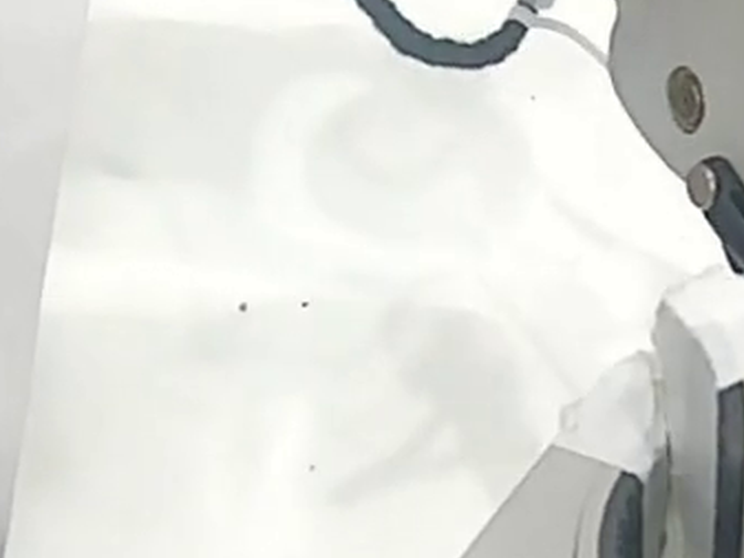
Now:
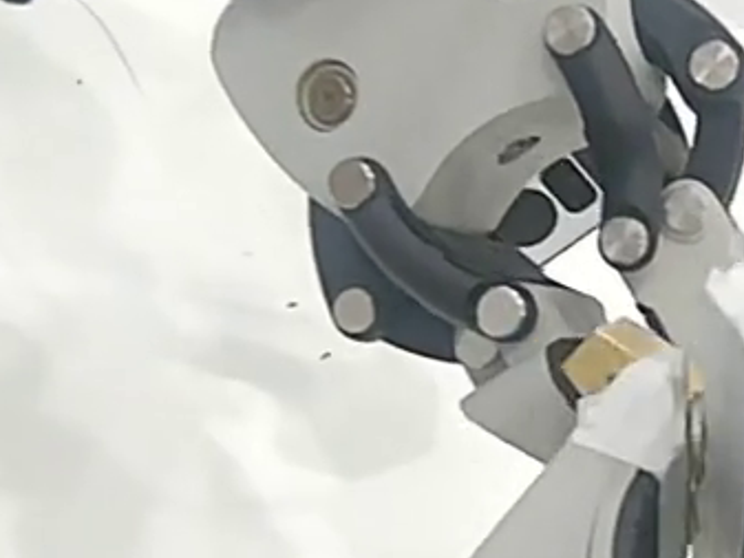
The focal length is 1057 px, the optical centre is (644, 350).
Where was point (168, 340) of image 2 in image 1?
[623, 320]
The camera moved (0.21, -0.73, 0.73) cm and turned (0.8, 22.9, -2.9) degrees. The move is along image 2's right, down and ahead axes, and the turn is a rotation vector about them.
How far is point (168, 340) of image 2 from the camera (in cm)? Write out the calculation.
In image 1: (623, 320)
Lens distortion: too large to triangulate
Depth by eye ~ 35.7 cm
